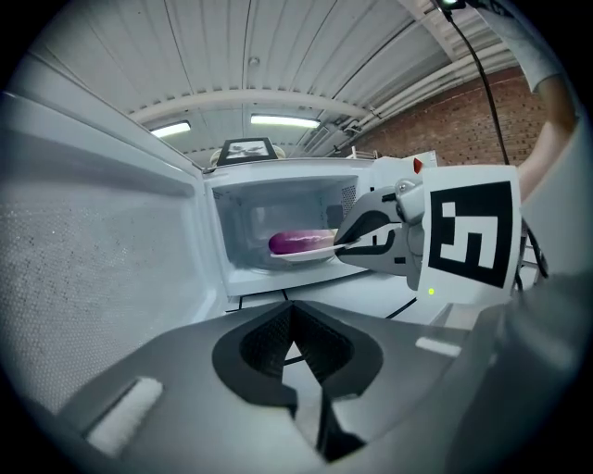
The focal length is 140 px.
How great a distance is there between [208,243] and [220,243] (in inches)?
1.32

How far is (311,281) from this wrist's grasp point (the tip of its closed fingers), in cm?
17.0

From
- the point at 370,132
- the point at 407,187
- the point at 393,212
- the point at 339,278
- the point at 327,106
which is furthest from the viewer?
the point at 370,132

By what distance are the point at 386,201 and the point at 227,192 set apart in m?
0.281

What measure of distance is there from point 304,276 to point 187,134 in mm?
3466

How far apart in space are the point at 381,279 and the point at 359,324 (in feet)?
0.849

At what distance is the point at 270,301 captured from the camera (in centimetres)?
25.2

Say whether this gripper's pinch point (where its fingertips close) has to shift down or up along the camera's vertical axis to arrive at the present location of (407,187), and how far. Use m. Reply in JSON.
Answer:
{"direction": "up", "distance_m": 0.091}

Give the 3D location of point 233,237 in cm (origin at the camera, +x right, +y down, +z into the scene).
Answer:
(-16.7, 1.1, 36.1)

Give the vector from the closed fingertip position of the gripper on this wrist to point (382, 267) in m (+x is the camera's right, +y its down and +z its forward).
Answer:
(0.092, -0.015, 0.034)

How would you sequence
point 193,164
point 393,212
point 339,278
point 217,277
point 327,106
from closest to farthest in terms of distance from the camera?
point 393,212 < point 193,164 < point 217,277 < point 339,278 < point 327,106

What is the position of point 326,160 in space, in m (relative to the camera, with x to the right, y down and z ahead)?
(0.058, -0.134, 0.239)

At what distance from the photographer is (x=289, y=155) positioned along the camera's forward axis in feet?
12.203

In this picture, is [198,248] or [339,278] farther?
[339,278]

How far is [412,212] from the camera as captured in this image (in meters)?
0.089

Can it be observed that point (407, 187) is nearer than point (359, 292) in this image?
Yes

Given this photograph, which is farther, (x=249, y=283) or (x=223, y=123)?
(x=223, y=123)

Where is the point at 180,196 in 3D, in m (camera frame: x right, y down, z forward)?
(-0.143, -0.046, 0.145)

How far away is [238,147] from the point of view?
0.273 m

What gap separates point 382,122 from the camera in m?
1.958

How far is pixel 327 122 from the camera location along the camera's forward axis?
2515mm

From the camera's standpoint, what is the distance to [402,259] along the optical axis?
0.123 m

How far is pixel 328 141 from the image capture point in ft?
9.637

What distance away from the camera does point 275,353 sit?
0.073 m

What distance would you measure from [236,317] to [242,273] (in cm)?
22.8

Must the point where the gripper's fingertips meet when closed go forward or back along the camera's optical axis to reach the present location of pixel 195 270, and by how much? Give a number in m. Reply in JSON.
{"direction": "forward", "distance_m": 0.057}

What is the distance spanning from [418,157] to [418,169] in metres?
0.157
